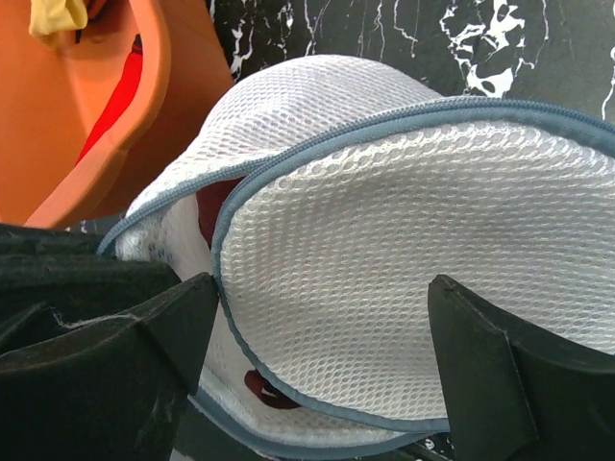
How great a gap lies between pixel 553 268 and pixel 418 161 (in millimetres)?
65

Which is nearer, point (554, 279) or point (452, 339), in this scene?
point (452, 339)

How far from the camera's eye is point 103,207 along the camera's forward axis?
15.14 inches

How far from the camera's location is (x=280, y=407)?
0.570 ft

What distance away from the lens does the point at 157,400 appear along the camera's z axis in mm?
103

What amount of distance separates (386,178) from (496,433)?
6.6 cm

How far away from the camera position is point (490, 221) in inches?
4.81

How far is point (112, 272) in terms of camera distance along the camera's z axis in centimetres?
12.1

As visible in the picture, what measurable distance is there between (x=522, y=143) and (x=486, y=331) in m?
0.051

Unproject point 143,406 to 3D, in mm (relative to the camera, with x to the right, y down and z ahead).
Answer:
(-37, 40, 96)

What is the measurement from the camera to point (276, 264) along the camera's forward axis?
134 millimetres

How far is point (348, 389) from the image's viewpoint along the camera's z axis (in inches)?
6.31

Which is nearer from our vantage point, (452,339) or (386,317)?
(452,339)

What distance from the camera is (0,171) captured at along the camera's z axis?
1.391 ft

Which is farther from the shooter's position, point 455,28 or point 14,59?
point 14,59

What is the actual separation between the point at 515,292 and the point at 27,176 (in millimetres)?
466

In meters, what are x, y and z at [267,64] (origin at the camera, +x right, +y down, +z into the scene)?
(-0.032, -0.136, 0.345)

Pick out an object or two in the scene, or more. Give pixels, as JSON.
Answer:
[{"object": "dark red bra", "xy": [265, 389]}]
